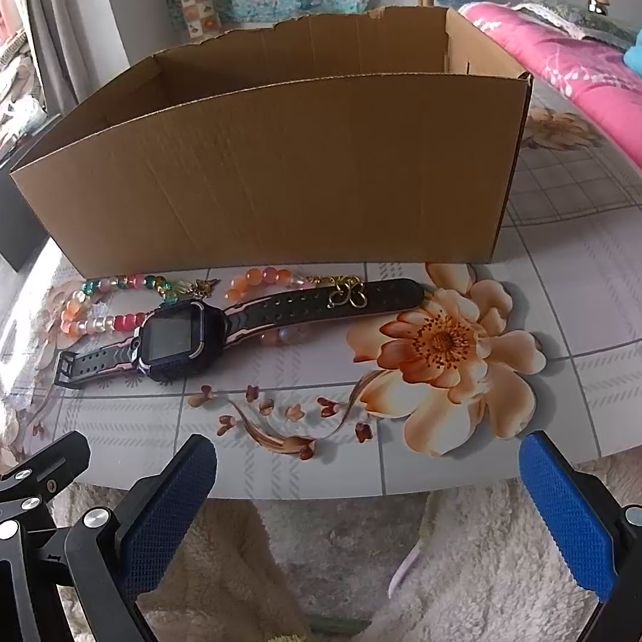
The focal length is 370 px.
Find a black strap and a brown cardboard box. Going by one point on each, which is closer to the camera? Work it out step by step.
Black strap: pixel (383, 296), depth ≈ 19.3 cm
Brown cardboard box: pixel (329, 137), depth ≈ 14.1 cm
Compare the depths: 14.1 < 19.3
Answer: brown cardboard box
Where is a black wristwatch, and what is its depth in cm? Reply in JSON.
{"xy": [181, 338], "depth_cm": 17.7}
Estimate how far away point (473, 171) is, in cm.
15.2
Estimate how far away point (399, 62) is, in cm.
27.3
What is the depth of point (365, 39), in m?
0.256
